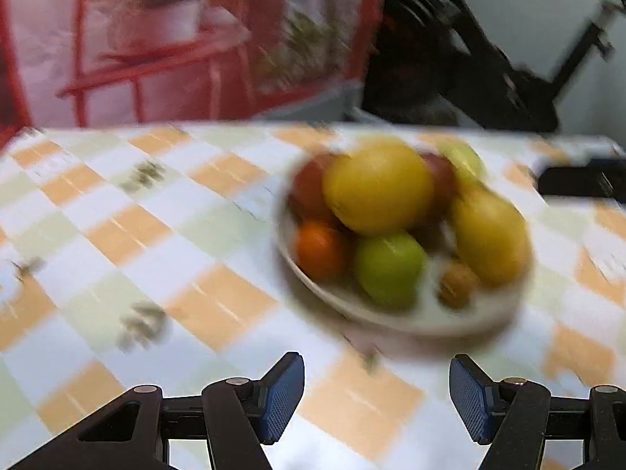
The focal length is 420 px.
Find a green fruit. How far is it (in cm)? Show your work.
Position in the image: (388, 267)
Endpoints: (378, 304), (396, 233)
Size in pixels = sqrt((396 - 378)**2 + (304 - 233)**2) = 73 px
True size ~ 4.7 cm
Depth = focal length * true size / size in pixels = 420 * 4.7 / 73 = 27.0 cm
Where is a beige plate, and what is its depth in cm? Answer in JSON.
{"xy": [494, 308], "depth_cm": 27.5}
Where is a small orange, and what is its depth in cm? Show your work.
Position in the image: (322, 249)
Endpoints: (321, 222), (321, 280)
Size in pixels = 280 - 222 = 58 px
True size ~ 3.8 cm
Depth = focal length * true size / size in pixels = 420 * 3.8 / 58 = 27.5 cm
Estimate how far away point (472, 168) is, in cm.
33.3
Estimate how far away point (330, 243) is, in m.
0.267
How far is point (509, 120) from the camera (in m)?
1.232
